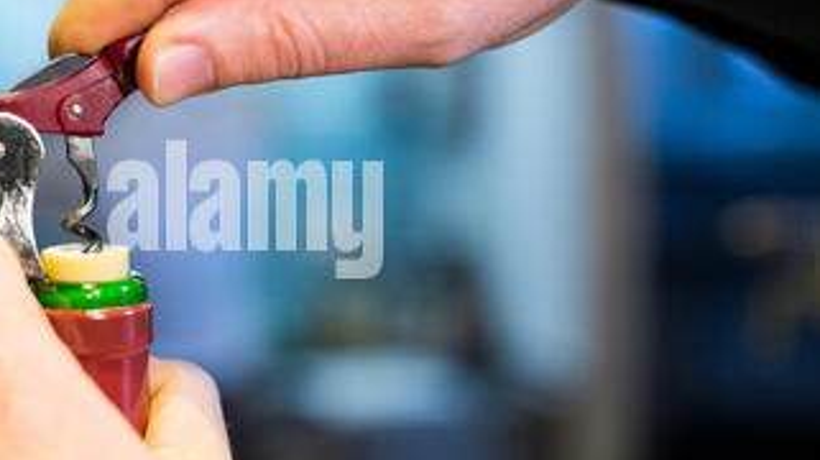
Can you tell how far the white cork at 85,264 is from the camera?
~355 mm
